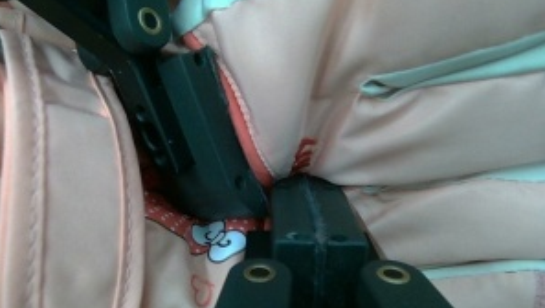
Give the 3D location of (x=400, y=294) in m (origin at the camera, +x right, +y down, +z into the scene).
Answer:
(0.020, 0.022, 0.062)

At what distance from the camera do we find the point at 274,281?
63 mm

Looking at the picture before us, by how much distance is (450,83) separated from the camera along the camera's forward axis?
0.303ft

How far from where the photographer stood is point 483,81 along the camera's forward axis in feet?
0.30

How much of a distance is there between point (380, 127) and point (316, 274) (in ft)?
0.14

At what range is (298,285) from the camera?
7.3 cm

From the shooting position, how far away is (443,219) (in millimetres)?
95

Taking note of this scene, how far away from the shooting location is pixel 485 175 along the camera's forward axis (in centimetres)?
9.9

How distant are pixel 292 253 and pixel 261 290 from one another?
13 mm

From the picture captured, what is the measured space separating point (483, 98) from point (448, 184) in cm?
2.2

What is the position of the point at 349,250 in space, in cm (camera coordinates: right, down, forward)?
(1.4, 1.8, 7.2)

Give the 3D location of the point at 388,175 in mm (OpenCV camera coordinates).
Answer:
(29, 5, 100)

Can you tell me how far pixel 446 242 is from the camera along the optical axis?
9.5 cm

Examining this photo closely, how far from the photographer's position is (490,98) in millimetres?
92

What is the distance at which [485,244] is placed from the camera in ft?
0.31

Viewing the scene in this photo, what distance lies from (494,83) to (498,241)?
3.6 centimetres
